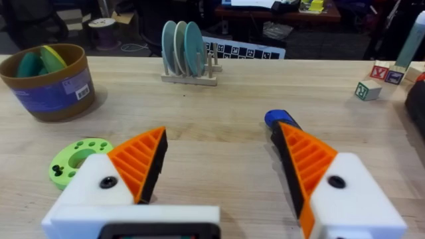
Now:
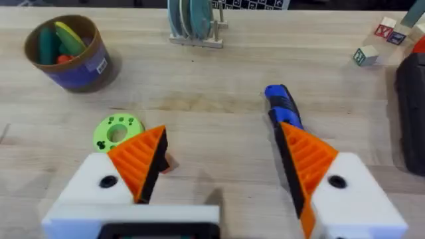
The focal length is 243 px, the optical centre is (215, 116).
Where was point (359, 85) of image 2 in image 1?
[368, 117]
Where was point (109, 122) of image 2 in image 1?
[76, 147]
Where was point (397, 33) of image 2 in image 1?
[394, 72]
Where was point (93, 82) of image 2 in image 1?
[69, 109]
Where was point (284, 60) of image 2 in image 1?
[282, 96]
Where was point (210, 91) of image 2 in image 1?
[202, 122]
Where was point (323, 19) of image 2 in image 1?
[316, 65]
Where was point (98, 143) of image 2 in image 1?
[54, 168]
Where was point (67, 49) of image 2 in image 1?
[47, 71]
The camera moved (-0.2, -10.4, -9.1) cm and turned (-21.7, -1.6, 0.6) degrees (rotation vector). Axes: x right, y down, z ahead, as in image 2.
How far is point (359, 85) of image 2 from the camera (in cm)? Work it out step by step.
In image 1: (368, 117)
Lens distortion: small
With the camera's turn undone = (368, 117) rotated by (21.7, 1.6, -0.6) degrees = (389, 18)
Disparity in y = 18 − 85 = -67 px
Pixels from centre = 18 − 116 = -98 px
Depth = (focal length × move down − pixels from centre × move ahead) ÷ disparity = (243 × (-10.4) − (-98) × (-9.1)) ÷ (-67) = (-2527.2 − 891.8) ÷ (-67) = -3419 ÷ (-67) = 51.0 cm
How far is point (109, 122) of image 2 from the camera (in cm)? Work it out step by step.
In image 1: (76, 147)
Lens distortion: small
With the camera's turn undone = (76, 147) rotated by (21.7, 1.6, -0.6) degrees = (82, 55)
Disparity in y = 55 − 122 = -67 px
Pixels from centre = 55 − 116 = -61 px
Depth = (focal length × move down − pixels from centre × move ahead) ÷ disparity = (243 × (-10.4) − (-61) × (-9.1)) ÷ (-67) = (-2527.2 − 555.1) ÷ (-67) = -3082.3 ÷ (-67) = 46.0 cm
